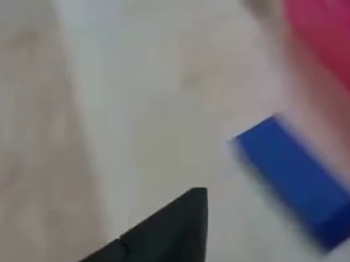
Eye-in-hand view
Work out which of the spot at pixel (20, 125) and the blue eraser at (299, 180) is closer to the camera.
the blue eraser at (299, 180)
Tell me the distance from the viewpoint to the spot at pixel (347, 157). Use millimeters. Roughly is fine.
137 millimetres
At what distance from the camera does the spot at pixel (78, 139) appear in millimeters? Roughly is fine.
176 millimetres
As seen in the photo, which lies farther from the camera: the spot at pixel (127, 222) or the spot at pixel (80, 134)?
the spot at pixel (80, 134)
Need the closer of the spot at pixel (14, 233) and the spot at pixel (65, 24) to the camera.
the spot at pixel (14, 233)
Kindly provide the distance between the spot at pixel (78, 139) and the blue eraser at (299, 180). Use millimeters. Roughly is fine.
93 millimetres
